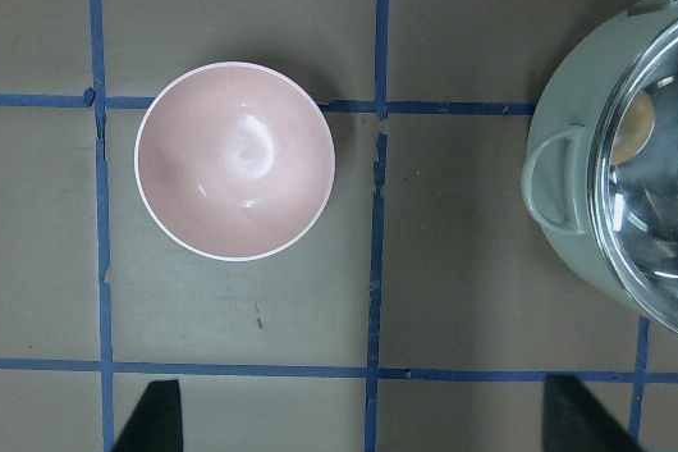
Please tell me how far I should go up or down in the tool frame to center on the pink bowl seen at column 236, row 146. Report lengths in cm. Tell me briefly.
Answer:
Move 4.7 centimeters up.
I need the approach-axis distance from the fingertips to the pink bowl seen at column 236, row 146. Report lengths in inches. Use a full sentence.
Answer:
The along-axis distance from the fingertips to the pink bowl seen at column 236, row 146 works out to 13.7 inches.
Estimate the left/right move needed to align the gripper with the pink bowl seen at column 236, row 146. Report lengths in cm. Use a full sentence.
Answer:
With respect to the gripper tips, the lateral displacement of the pink bowl seen at column 236, row 146 is 7.9 centimeters left.
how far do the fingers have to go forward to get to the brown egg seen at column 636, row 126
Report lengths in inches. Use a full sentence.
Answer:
In the pointing direction, the distance still to close between the jaws and the brown egg seen at column 636, row 126 is 11.0 inches.
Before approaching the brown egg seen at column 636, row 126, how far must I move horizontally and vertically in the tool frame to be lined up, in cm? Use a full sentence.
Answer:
It's 22.0 centimeters right and 6.6 centimeters up in the gripper's frame.
